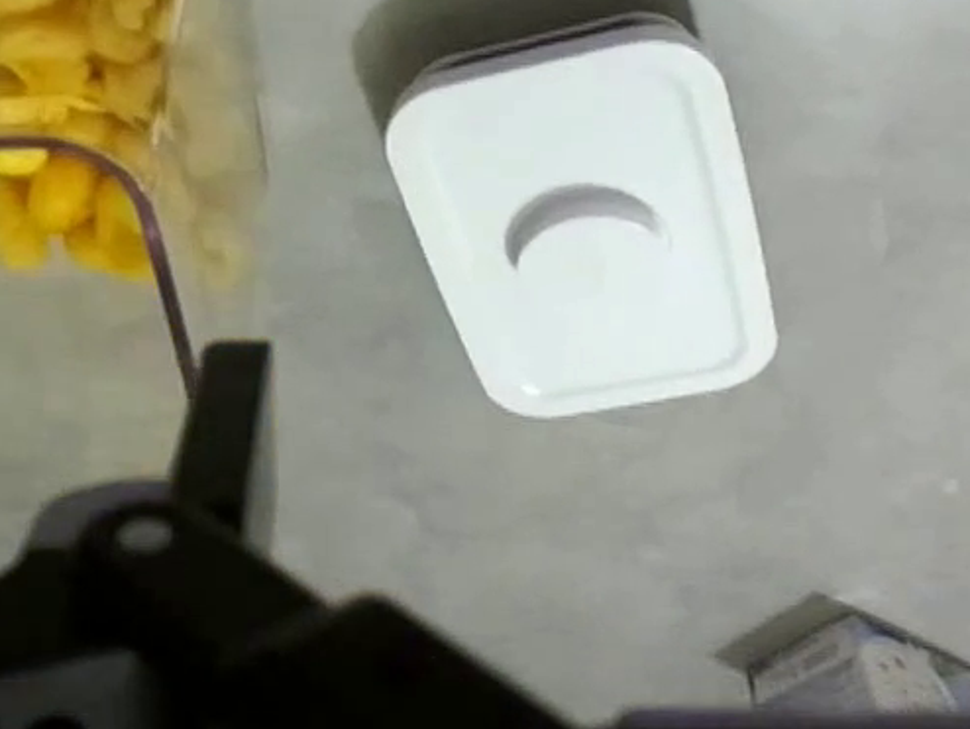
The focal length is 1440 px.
The range from the camera to the white lid is 448 millimeters.
The width across the white lid works out to 105 millimeters.
